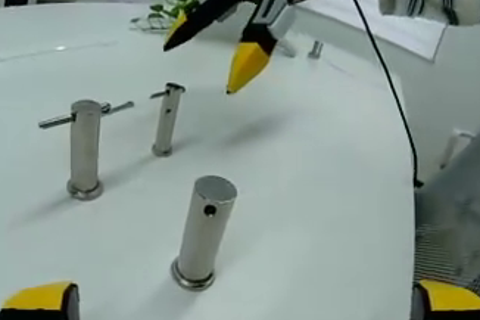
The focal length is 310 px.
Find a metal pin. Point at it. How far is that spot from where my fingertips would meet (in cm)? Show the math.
Where the fingertips would meet: at (249, 299), depth ~ 11.6 cm
Metal pin: at (214, 193), depth ~ 13.6 cm
Forward = object depth - fingertip depth = 13.6 - 11.6 = 2.0 cm
Right of the fingertips ~ -1.5 cm
Down from the fingertips ~ -4.0 cm
Straight-line distance = sqrt(forward**2 + right**2 + down**2) = sqrt(2.0**2 + (-1.5)**2 + (-4.0)**2) = 4.7 cm
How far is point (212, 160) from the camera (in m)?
0.286
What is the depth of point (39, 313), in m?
0.072
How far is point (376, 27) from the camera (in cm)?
211.6
